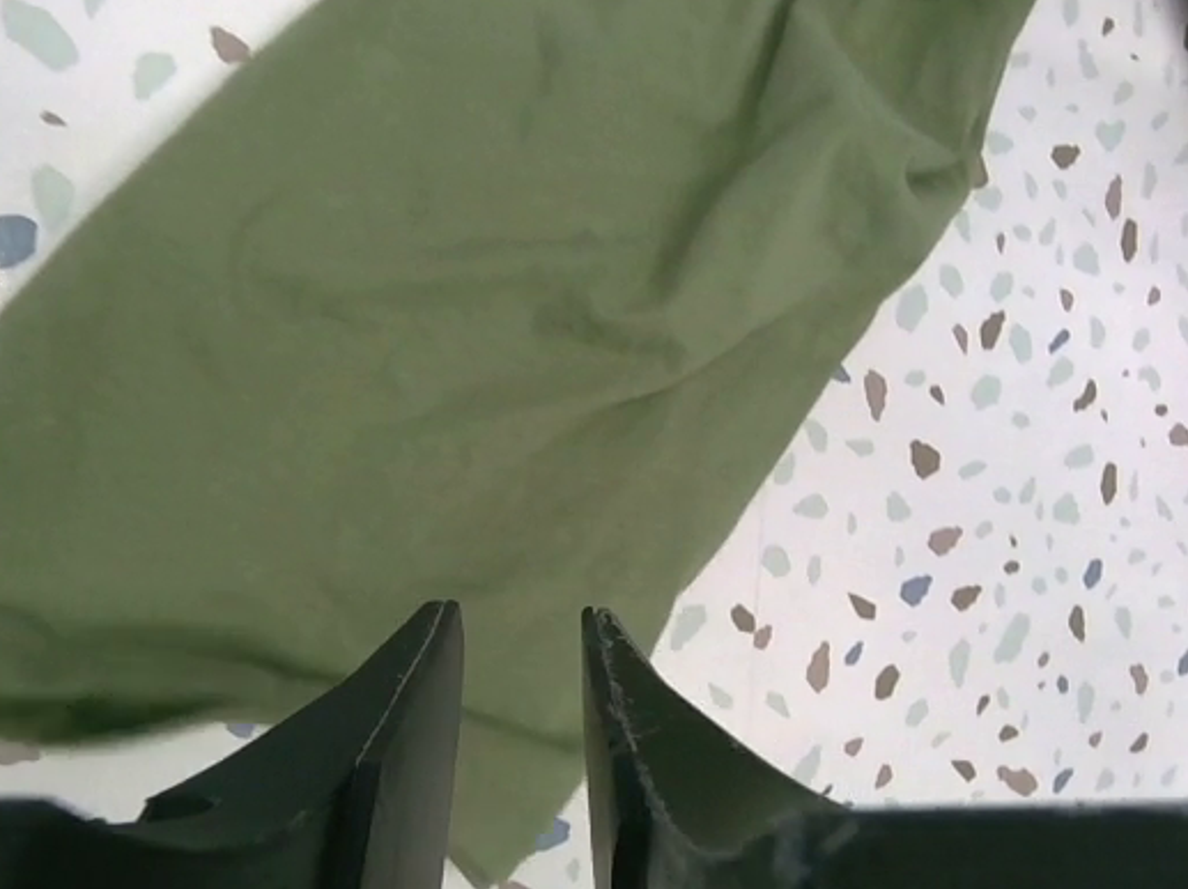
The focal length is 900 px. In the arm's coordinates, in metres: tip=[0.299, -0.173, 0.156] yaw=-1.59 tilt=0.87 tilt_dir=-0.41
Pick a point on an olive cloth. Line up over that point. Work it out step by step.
Olive cloth: pixel (469, 311)
Spot straight below the gripper: (343, 528)
Error right in the picture ~ 0.041 m
Error up in the picture ~ 0.070 m
Picture right, in the arm's axes = (cos(yaw), sin(yaw)) = (cos(-1.59), sin(-1.59)) = (-0.019, -1.000)
Picture up, in the arm's axes = (-sin(yaw), cos(yaw)) = (1.000, -0.019)
Move = error right * picture right + error up * picture up = 0.041 * (-0.019, -1.000) + 0.070 * (1.000, -0.019) = (0.069, -0.042) m
Goal = tip + move = (0.299, -0.173) + (0.069, -0.042) = (0.368, -0.215) m
Length of the move = sqrt(0.069**2 + (-0.042)**2) = 0.081 m
Already lined up (within 0.02 m)? 0.081 >= 0.02, so no
